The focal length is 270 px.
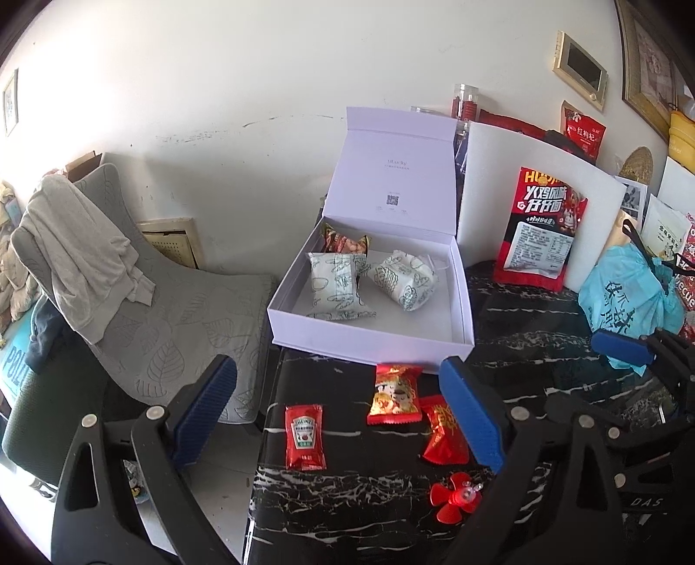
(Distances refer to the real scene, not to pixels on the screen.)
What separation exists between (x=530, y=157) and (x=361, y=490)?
0.48 meters

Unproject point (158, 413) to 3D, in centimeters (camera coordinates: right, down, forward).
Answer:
(-5.8, 4.3, 6.3)

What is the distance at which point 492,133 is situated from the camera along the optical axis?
0.29 m

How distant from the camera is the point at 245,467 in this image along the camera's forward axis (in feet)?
2.40

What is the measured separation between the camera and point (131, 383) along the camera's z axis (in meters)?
0.48

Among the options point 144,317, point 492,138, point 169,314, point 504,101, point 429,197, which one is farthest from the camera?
point 169,314

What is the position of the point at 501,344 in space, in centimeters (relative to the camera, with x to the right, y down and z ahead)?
(22.1, 8.9, 30.7)

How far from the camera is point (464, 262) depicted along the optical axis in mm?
419

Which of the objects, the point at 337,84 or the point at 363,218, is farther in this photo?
the point at 337,84

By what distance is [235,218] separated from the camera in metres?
0.76

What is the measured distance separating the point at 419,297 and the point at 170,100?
0.80m

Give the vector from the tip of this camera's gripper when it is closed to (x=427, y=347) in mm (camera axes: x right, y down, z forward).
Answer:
(89, 35, 122)

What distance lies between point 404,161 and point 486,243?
21.1 cm

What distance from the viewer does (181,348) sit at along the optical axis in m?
0.60

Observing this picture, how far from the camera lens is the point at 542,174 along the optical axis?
297 millimetres

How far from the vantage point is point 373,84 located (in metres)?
0.50

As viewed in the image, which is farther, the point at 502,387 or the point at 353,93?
the point at 353,93

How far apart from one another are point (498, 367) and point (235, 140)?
2.454 feet

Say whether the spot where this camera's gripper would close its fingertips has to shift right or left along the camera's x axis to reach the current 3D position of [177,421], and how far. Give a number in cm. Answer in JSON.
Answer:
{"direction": "left", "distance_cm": 4.9}

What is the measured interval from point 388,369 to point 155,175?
2.843ft

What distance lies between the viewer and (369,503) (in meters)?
0.17

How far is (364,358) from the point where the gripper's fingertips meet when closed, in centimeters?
16.9

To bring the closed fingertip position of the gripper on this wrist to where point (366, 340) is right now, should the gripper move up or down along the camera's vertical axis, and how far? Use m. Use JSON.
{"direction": "down", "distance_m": 0.028}

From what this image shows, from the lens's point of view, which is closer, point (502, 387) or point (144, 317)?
point (502, 387)

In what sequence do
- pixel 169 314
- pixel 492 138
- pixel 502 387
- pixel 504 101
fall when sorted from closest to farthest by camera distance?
1. pixel 502 387
2. pixel 492 138
3. pixel 504 101
4. pixel 169 314

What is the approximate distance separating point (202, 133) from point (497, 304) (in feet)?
2.61

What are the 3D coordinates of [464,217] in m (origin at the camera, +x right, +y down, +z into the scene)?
(0.188, -0.092, 0.363)
